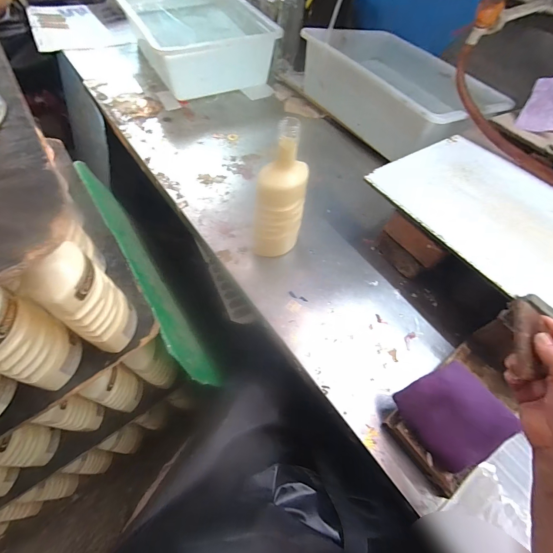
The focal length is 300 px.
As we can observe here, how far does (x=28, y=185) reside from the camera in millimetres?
285

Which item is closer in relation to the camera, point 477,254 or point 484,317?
point 477,254

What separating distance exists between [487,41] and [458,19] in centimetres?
10.3

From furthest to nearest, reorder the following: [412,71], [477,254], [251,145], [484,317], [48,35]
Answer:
[48,35], [412,71], [251,145], [484,317], [477,254]

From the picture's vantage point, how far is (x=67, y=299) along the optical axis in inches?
13.29

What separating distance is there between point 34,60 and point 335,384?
63.65 inches

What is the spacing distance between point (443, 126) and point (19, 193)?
31.17 inches

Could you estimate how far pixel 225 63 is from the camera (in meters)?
0.851

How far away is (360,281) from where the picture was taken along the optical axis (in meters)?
0.587

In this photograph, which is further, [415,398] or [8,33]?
[8,33]

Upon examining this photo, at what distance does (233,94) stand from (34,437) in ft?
3.269

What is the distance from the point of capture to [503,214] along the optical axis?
54.9 centimetres

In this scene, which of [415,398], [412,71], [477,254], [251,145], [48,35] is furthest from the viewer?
[48,35]

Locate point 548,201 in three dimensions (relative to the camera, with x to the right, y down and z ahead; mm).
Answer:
(552, -152, 605)

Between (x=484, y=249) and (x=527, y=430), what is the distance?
0.284 m

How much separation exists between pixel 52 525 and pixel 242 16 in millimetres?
1638

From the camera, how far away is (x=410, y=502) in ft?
1.309

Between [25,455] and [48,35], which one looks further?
[48,35]

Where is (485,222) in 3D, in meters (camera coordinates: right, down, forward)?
(0.368, -0.094, 0.525)

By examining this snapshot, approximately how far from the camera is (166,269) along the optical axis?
3.865 feet

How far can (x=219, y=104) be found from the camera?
0.892 m

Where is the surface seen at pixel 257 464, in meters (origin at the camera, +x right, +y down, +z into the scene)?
(-0.030, 0.302, 0.476)

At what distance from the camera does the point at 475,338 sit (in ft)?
1.690
